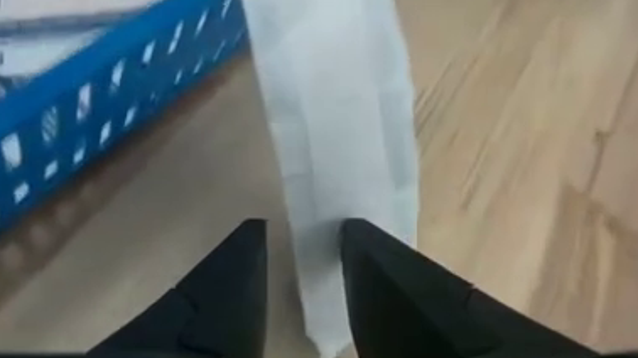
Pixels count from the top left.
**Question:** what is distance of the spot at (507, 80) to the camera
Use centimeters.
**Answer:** Approximately 18.1cm.

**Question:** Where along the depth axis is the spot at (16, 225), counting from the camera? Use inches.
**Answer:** I'd say 4.5in.

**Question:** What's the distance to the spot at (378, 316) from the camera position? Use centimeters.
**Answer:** The depth is 8.6cm.

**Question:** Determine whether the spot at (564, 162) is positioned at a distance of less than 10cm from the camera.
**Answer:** no

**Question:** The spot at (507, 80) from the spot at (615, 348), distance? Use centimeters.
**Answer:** Roughly 8.2cm.

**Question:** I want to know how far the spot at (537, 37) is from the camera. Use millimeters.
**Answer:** Around 194mm.

